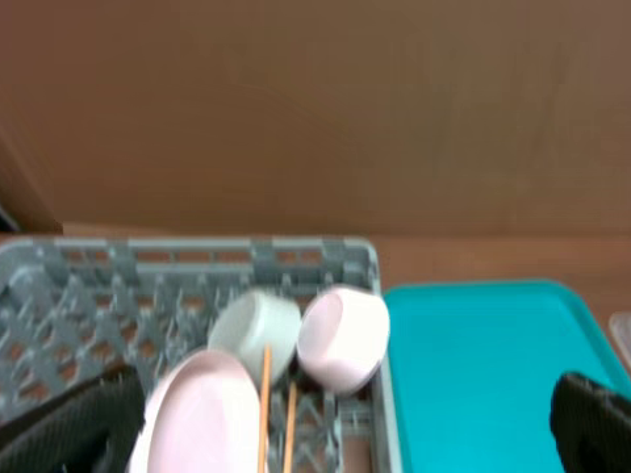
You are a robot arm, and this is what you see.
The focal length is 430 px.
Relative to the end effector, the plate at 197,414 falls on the left.
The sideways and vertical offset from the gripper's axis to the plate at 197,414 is 127 mm left and 218 mm down.
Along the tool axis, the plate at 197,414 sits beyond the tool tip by 184 mm.
